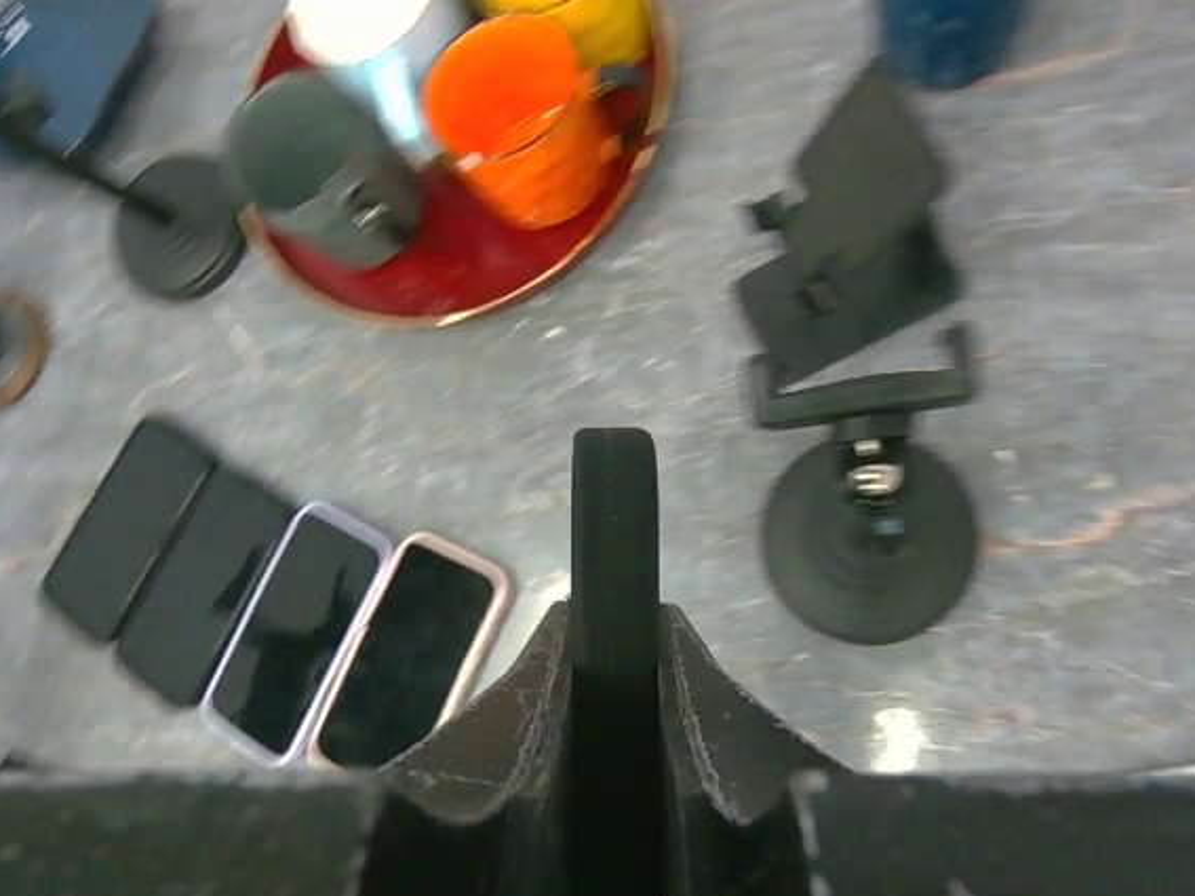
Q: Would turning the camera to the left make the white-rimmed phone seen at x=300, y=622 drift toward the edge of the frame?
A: no
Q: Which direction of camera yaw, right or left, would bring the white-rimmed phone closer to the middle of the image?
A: left
